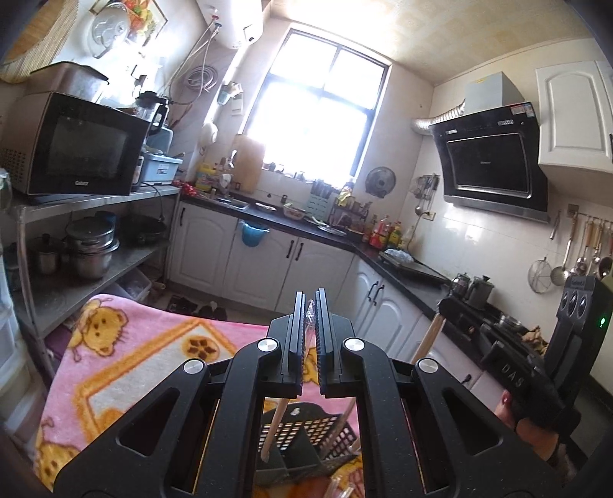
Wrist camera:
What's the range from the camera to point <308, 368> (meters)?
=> around 0.547 m
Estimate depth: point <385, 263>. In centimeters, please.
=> around 134.6 cm
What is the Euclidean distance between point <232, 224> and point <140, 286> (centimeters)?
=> around 69.7 cm
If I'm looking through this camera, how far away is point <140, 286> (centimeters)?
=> around 102.0 cm
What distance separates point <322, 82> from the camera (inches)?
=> around 76.0 in
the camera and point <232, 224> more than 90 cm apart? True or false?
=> true
